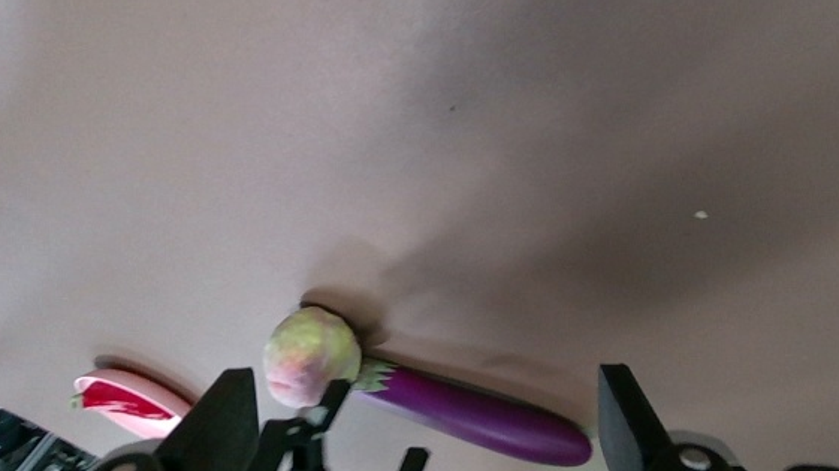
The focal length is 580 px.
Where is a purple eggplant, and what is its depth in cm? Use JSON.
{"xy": [500, 423], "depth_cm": 46.3}
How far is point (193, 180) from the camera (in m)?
0.42
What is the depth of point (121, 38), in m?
0.35
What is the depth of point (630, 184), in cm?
29.9
